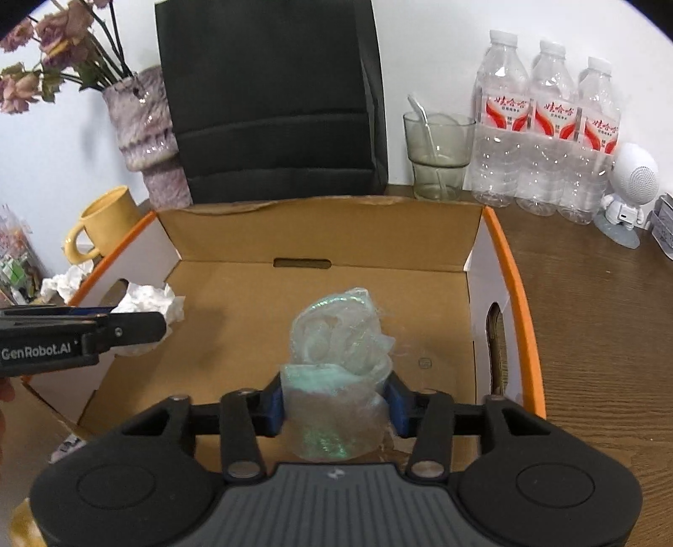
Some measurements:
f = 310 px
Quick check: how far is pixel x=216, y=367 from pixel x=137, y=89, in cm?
38.5 cm
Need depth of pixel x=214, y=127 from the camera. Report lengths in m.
0.311 m
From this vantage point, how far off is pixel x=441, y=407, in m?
0.084 m
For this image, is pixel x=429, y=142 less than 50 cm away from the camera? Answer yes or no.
yes
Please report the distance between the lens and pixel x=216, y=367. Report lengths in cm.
22.9 cm
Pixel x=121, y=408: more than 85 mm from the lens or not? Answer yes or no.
yes
